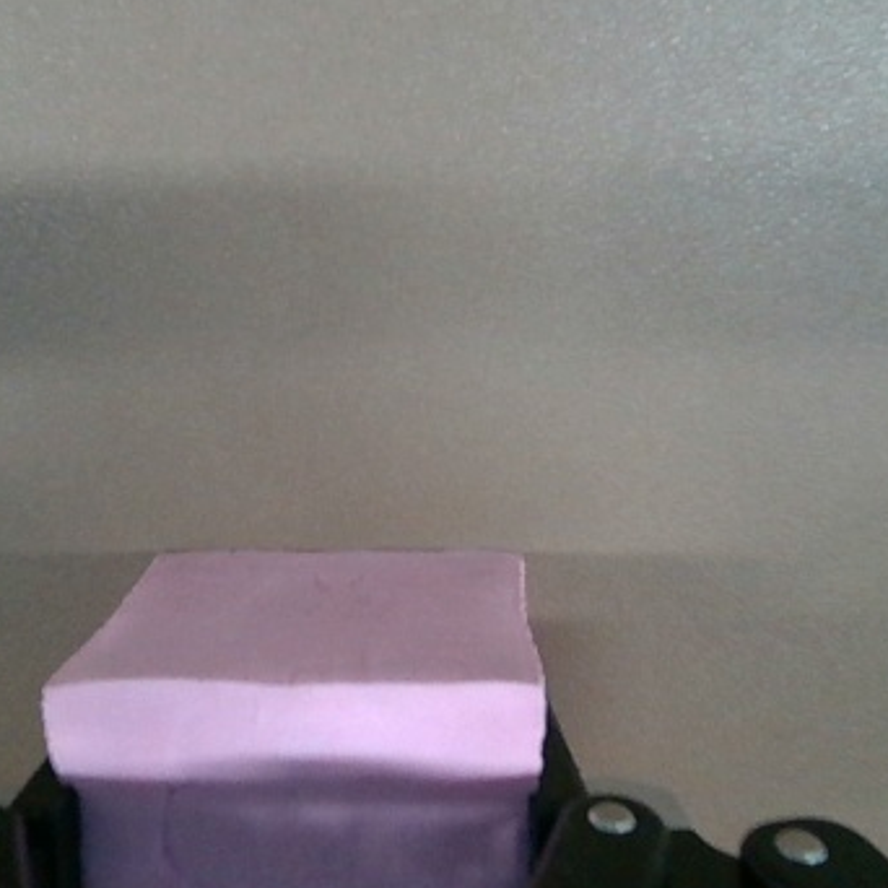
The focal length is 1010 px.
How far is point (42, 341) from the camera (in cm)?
17.1
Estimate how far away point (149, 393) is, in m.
0.172
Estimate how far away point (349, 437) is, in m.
0.171
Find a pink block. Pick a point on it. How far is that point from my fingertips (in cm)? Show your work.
Where the fingertips would meet: at (321, 717), depth: about 16.4 cm
Pink block: at (297, 736), depth: about 11.7 cm
Forward = object depth - fingertip depth = 11.7 - 16.4 = -4.7 cm
Right of the fingertips: about 0.0 cm
Down from the fingertips: about -1.5 cm
Straight-line distance = sqrt(forward^2 + right^2 + down^2) = sqrt((-4.7)^2 + 0.0^2 + (-1.5)^2) = 4.9 cm
